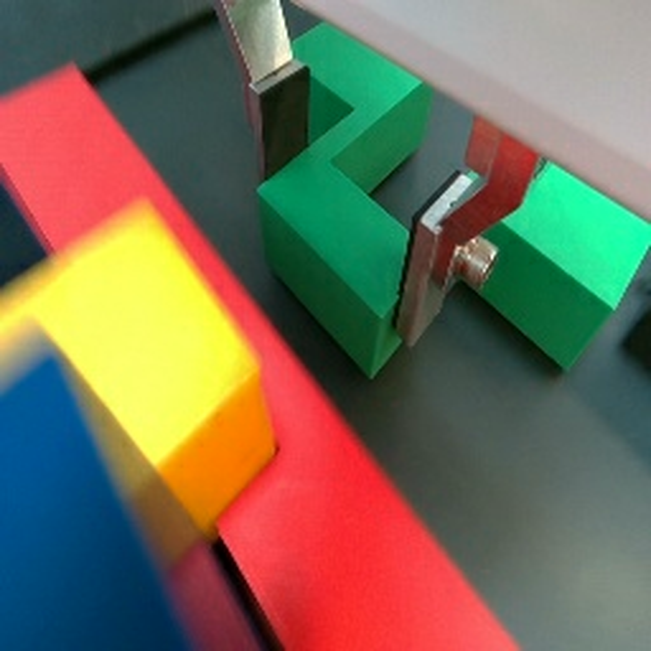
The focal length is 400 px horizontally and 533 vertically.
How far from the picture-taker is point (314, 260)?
15.4 centimetres

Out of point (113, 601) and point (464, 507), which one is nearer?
point (113, 601)

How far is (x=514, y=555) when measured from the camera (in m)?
0.126

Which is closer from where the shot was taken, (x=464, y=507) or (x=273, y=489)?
(x=273, y=489)

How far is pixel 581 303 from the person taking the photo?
14.8 cm

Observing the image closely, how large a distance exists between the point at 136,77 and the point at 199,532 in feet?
0.780

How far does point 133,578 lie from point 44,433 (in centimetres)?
1.0

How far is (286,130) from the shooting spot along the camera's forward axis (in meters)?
0.165

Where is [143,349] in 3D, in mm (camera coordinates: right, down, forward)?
(-27, 3, 62)

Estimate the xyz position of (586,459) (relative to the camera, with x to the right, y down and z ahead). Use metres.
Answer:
(0.095, 0.035, 0.140)

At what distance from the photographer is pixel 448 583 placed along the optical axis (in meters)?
0.074

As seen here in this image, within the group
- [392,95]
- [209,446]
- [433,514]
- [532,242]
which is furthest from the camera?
[392,95]

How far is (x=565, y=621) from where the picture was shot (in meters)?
0.118

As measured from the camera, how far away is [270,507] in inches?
3.12

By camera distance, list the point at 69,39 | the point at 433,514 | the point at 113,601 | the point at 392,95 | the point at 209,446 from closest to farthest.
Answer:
1. the point at 113,601
2. the point at 209,446
3. the point at 433,514
4. the point at 392,95
5. the point at 69,39

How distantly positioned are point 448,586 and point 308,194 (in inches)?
4.76

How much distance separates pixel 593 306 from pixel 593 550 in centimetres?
6.4

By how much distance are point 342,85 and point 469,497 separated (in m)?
0.153

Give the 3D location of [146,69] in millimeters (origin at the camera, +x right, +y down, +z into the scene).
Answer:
(-105, -119, 242)

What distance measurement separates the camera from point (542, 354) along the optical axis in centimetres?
15.7

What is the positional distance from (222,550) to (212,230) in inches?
5.02

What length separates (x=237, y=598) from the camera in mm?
77
